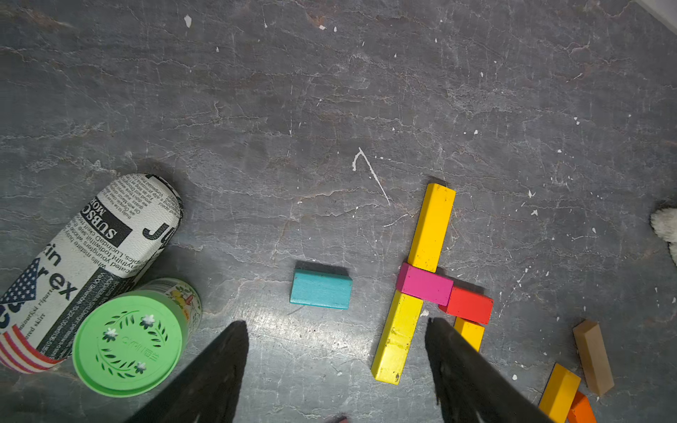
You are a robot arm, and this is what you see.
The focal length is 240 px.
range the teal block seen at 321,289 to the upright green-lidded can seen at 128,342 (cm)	15
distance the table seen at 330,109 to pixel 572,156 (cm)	35
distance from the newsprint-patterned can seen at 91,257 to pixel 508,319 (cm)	44
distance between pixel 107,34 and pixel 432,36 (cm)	33
